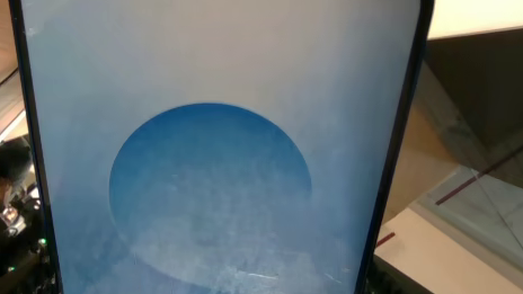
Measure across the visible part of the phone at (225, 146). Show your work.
Real span: about 7.6 cm
Endpoints: (33, 142), (396, 150)
Apparent span = sqrt((396 - 33)^2 + (150 - 142)^2) = 363 px
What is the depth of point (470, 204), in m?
2.81
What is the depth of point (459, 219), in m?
2.91
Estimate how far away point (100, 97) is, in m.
0.07
